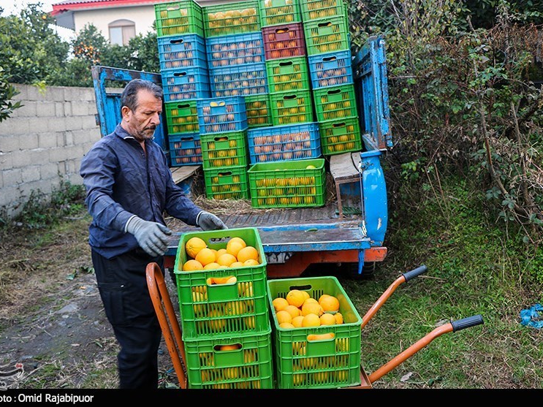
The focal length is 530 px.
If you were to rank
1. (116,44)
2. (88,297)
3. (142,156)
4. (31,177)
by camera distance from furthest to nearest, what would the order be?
1. (116,44)
2. (31,177)
3. (88,297)
4. (142,156)

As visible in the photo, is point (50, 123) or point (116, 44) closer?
point (50, 123)

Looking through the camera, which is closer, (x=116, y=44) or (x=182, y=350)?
(x=182, y=350)

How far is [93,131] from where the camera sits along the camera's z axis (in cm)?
1113

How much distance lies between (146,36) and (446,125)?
29.6ft

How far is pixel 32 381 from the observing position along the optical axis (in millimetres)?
4215

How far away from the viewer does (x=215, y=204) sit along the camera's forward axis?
5.92 metres

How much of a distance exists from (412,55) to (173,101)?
3.02 metres

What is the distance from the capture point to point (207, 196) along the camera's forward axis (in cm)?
615

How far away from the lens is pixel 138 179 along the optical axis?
3.40 m

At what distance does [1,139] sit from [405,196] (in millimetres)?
6098

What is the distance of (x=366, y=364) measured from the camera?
13.8 ft

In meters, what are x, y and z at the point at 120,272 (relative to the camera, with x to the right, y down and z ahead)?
(-0.94, 0.43, 3.32)

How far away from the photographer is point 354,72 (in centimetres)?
674

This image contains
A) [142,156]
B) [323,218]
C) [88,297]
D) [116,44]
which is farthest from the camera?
[116,44]

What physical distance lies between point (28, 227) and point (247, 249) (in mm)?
6483

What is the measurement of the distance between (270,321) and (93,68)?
11.3 feet

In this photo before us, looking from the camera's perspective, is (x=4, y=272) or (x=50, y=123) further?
(x=50, y=123)

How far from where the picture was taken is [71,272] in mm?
6862

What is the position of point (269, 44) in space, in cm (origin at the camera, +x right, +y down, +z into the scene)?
(-3, -197, 658)

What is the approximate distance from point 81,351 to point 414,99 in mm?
4715

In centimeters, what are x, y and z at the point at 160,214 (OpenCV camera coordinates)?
(-75, 7, 359)

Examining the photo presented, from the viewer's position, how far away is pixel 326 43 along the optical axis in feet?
20.9
